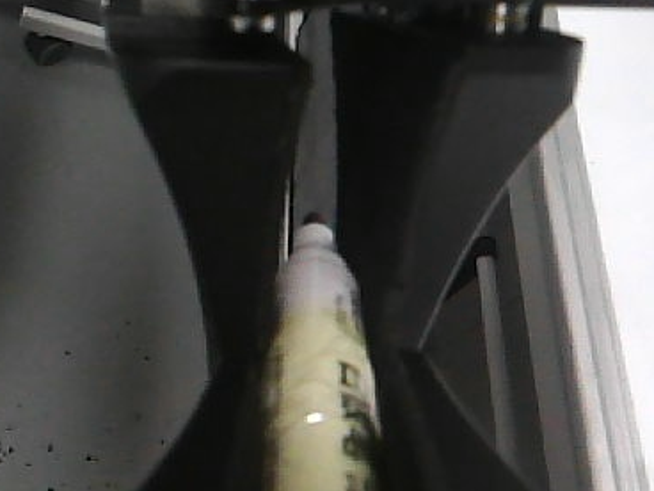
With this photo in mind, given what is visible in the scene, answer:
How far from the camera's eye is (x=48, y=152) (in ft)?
4.033

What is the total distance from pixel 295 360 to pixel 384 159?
33 millimetres

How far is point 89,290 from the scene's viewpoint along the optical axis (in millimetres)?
1161

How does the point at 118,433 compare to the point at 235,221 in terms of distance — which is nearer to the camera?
the point at 235,221

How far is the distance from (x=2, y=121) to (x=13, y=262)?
8.53 inches

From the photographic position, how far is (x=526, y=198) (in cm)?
39.6

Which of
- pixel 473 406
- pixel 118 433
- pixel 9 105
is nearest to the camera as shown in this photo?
pixel 473 406

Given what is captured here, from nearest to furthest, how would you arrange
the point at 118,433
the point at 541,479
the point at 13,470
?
the point at 541,479 < the point at 13,470 < the point at 118,433

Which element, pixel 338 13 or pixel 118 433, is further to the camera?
pixel 118 433

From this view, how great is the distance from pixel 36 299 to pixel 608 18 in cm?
90.0

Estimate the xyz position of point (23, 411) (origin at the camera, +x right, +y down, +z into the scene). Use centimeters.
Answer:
(-35.9, 19.6, 105.1)

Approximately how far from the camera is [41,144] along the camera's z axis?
1.228m

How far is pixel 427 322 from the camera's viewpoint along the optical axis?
13.6 cm

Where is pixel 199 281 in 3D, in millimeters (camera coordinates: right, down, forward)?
(-18, 5, 123)

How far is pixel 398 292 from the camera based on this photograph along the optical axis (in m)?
0.132

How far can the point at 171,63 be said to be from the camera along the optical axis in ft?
0.332

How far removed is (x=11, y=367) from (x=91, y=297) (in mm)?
136

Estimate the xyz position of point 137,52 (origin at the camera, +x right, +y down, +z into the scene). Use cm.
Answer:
(-2.2, -2.3, 10.2)

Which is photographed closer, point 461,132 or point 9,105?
point 461,132

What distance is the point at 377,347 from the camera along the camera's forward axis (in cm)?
13.6

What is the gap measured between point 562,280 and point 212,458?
28.2 cm

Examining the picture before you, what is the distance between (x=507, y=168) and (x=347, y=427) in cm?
4.3

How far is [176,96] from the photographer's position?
10.4 centimetres
